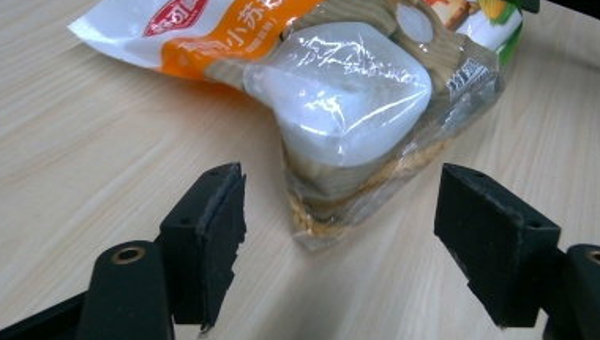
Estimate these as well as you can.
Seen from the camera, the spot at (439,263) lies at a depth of 154 millimetres.
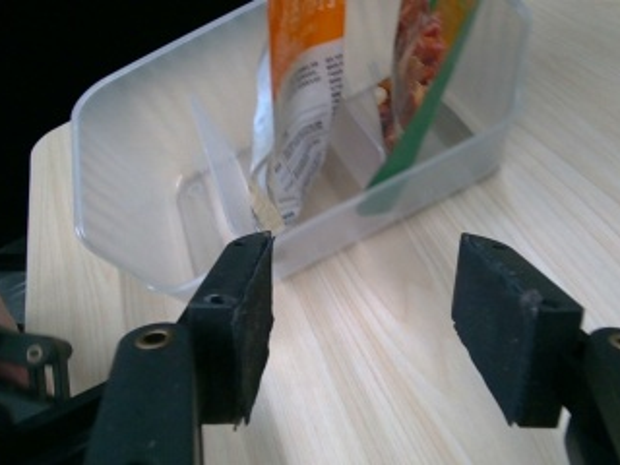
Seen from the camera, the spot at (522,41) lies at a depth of 203 millimetres.
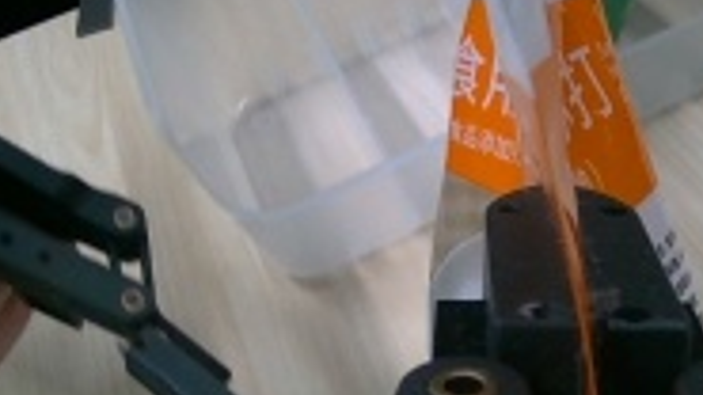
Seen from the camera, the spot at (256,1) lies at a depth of 390 millimetres.
